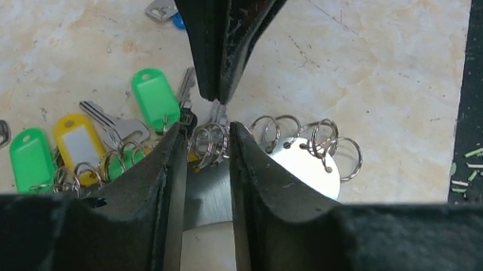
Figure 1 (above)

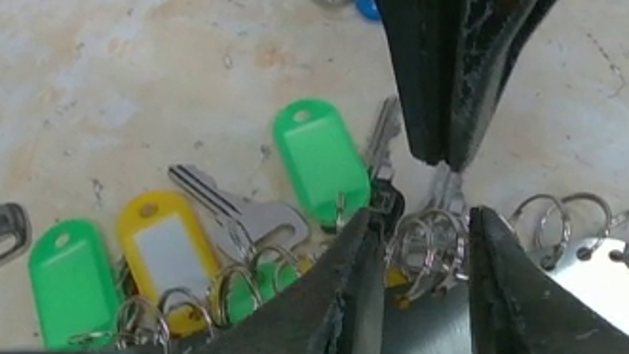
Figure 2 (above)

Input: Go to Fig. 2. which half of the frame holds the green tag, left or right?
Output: left
